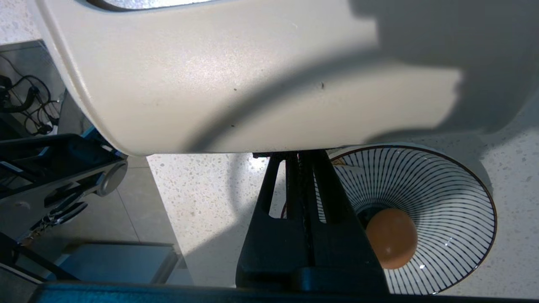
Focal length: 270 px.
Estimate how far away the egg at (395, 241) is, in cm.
20.5
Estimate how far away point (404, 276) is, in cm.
25.6
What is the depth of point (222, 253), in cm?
33.6
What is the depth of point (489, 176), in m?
0.232
